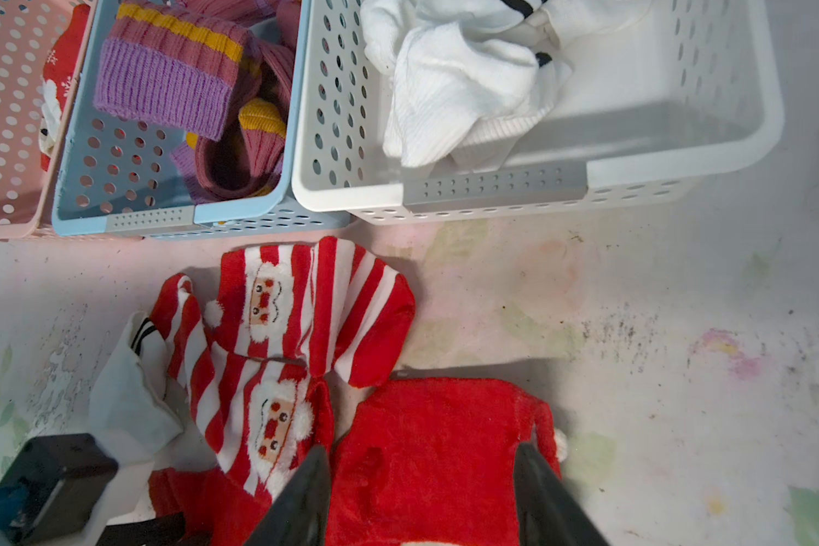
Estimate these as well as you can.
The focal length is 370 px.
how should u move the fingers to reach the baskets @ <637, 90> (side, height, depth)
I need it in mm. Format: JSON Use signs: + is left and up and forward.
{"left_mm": -139, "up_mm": 68, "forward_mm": 186}
